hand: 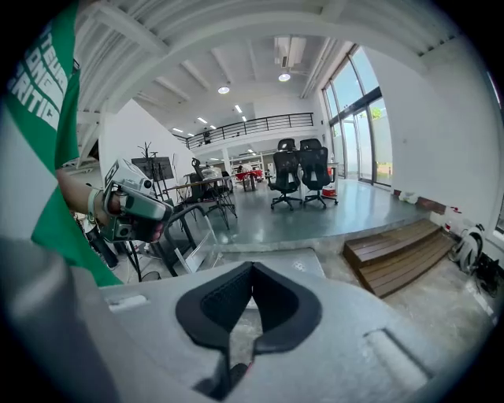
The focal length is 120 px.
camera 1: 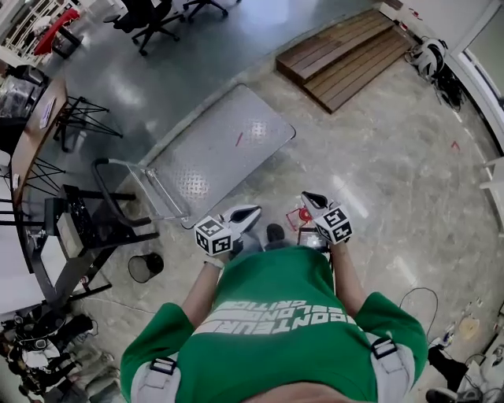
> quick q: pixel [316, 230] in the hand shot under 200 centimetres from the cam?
yes
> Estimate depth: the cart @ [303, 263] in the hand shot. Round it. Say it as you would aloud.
one hundred centimetres
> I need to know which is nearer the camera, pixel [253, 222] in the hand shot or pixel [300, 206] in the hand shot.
pixel [253, 222] in the hand shot
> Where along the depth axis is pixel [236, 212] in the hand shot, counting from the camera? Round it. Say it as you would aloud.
two hundred thirty-eight centimetres
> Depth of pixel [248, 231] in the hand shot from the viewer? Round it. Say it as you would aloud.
one hundred fifty-eight centimetres
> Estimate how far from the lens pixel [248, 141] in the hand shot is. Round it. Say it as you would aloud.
five hundred seventy-nine centimetres
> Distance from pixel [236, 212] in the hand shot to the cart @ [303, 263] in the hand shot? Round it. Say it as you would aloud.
one hundred sixty-five centimetres
